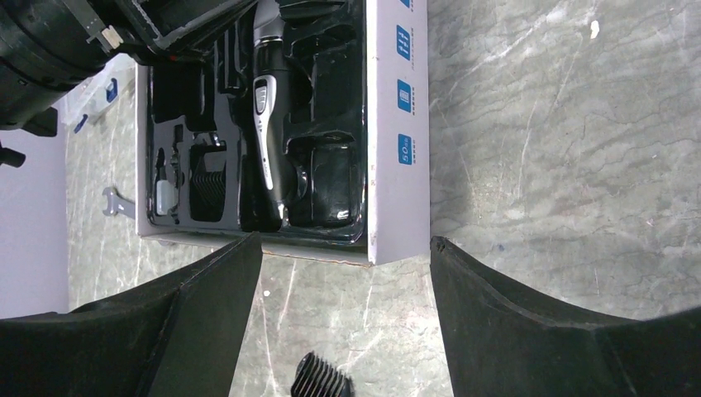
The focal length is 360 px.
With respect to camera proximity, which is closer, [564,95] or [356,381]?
[564,95]

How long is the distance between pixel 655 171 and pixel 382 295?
0.162m

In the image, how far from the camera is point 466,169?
207 mm

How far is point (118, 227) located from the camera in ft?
1.709

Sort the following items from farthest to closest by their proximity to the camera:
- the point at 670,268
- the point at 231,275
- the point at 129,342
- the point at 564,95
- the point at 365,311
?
the point at 365,311, the point at 564,95, the point at 670,268, the point at 231,275, the point at 129,342

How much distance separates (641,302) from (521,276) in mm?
51

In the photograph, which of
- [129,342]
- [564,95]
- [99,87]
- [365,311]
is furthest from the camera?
[99,87]

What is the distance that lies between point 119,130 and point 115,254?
0.600 feet

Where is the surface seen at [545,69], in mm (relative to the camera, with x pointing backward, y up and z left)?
(-182, 65, -96)

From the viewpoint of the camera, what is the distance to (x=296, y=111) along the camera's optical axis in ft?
0.746

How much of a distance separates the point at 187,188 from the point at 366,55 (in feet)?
0.649

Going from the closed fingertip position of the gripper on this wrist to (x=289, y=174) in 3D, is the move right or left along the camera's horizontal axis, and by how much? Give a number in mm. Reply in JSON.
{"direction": "left", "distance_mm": 39}

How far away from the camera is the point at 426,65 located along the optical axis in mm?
213

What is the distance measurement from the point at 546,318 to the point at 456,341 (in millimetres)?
47

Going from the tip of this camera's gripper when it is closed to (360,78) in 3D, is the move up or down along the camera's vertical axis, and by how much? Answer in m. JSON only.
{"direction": "up", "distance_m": 0.082}

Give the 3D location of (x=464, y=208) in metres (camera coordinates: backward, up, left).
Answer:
(-0.207, -0.007, -0.062)

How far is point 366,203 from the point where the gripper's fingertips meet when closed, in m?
0.033

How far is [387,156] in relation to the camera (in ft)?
0.585

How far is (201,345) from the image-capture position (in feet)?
0.307

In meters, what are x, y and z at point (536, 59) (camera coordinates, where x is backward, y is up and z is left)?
(-0.184, 0.071, -0.093)

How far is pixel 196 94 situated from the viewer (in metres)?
0.291

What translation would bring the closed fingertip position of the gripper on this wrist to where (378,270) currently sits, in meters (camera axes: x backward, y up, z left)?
(-0.094, -0.031, -0.020)

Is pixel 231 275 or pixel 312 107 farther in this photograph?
pixel 312 107

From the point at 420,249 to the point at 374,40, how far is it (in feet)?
0.372

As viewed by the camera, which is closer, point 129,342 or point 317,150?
point 129,342

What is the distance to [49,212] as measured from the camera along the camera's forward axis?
2.216 ft

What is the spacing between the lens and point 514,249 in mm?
191
